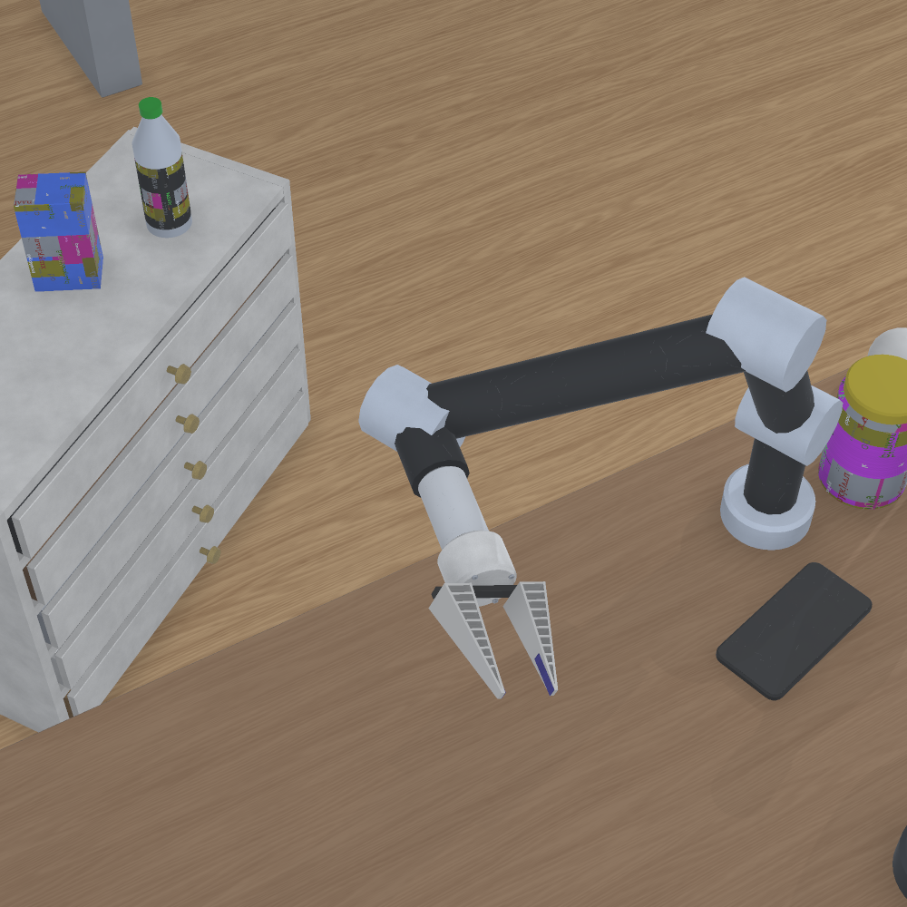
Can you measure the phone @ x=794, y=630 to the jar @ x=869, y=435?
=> 0.19 meters.
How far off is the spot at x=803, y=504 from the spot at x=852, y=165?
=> 1.82 meters.
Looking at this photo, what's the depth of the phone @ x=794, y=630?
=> 1.54 meters.
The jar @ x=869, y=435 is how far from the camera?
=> 1.56 meters.
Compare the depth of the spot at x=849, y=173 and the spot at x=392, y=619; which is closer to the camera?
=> The spot at x=392, y=619.
